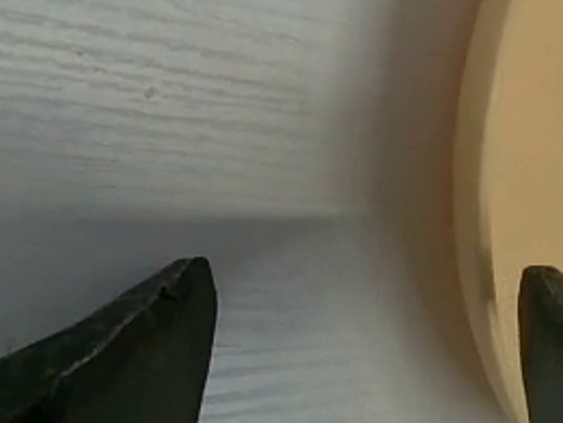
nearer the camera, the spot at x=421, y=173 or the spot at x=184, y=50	The spot at x=184, y=50.
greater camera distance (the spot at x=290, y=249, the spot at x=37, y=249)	The spot at x=290, y=249.
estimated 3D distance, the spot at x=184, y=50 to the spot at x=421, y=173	5.8cm.
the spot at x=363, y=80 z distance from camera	16.4cm.
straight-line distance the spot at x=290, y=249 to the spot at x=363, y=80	3.6cm.
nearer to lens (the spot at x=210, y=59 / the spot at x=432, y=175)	The spot at x=210, y=59.
